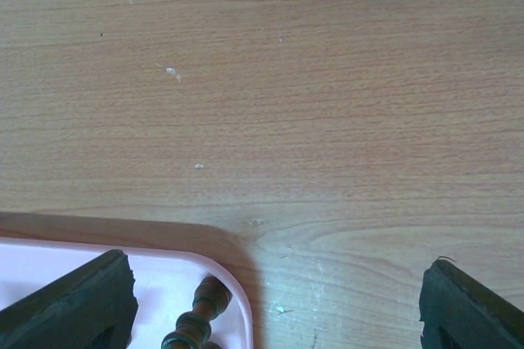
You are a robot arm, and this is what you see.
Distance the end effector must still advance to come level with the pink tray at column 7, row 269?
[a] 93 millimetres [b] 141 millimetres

[a] 93 millimetres

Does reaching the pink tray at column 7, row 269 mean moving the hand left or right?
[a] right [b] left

[b] left

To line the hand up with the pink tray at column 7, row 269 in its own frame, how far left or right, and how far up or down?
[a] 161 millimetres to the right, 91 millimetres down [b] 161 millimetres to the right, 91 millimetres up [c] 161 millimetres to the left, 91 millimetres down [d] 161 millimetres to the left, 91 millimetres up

[c] 161 millimetres to the left, 91 millimetres down

